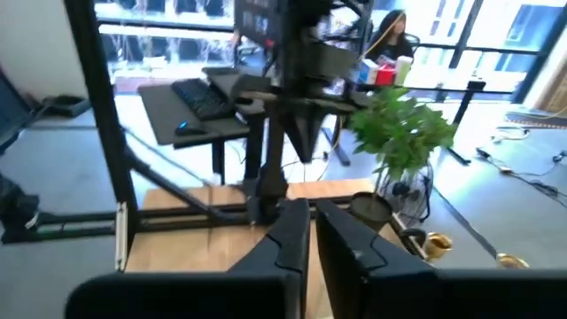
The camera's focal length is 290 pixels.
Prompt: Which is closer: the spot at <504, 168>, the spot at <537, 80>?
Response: spot at <504, 168>

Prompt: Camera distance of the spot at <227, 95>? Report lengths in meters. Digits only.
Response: 1.31

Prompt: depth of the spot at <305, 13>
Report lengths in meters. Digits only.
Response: 0.32

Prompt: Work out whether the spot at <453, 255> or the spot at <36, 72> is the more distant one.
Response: spot at <36, 72>

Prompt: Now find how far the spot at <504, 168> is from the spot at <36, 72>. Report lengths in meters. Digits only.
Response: 5.16

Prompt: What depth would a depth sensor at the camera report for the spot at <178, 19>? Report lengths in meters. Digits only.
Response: 3.19

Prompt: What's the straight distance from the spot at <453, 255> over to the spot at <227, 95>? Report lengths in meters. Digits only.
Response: 1.79

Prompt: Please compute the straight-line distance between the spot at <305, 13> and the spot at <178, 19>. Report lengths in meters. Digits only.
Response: 3.44

